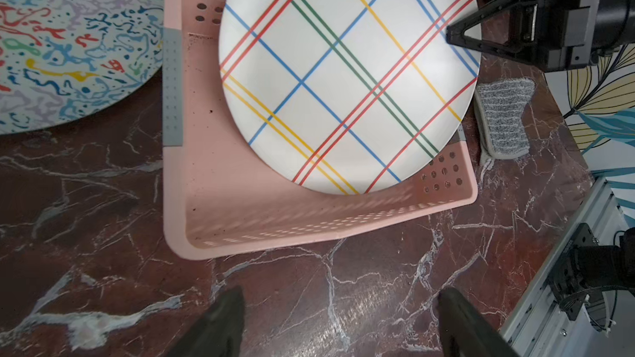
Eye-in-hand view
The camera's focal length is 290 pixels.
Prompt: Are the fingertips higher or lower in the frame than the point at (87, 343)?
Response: The fingertips are higher in the frame.

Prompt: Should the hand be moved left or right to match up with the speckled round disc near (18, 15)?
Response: For the speckled round disc near (18, 15), it's left.

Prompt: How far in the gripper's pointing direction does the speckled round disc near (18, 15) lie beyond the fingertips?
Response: 17.4 centimeters from the fingertips.

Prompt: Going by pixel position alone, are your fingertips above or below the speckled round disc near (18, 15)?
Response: The fingertips appear below the speckled round disc near (18, 15) in the photo.

